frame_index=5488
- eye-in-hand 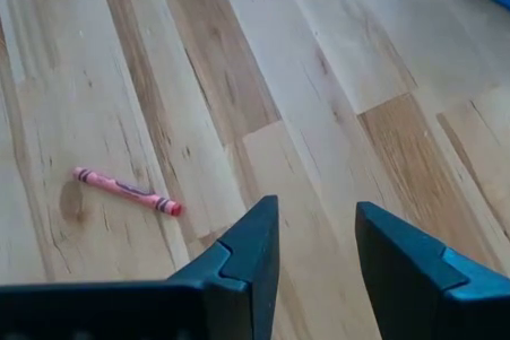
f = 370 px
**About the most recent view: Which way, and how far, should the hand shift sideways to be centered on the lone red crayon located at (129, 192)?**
0.116 m to the left

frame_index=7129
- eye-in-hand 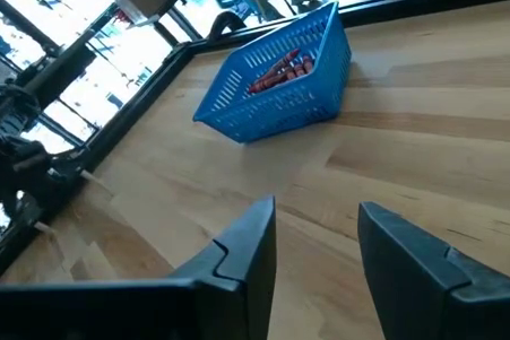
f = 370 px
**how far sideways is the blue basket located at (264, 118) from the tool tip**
0.037 m to the left

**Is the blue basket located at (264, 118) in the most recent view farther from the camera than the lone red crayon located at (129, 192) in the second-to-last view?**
yes

